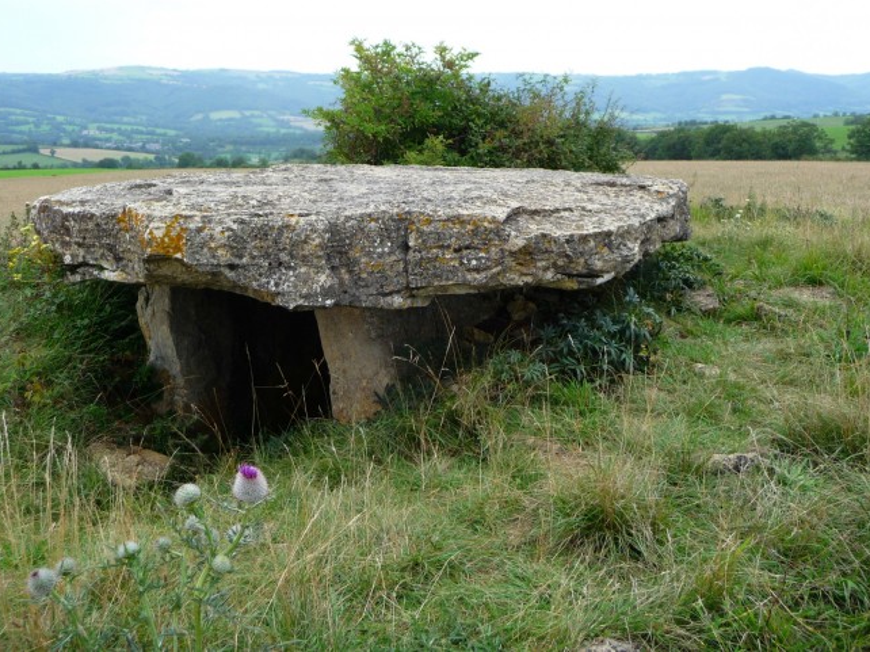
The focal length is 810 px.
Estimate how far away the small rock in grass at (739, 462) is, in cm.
418.0
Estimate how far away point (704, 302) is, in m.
6.922
